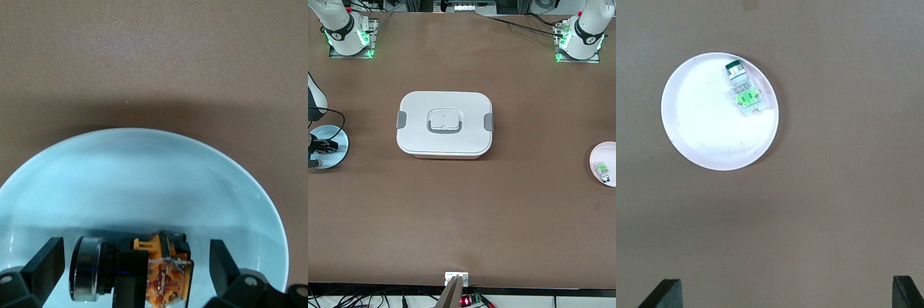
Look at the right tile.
(1) Please work out how wide the plate seen at (713, 123) is. [millimeters]
Solution: Around 185mm
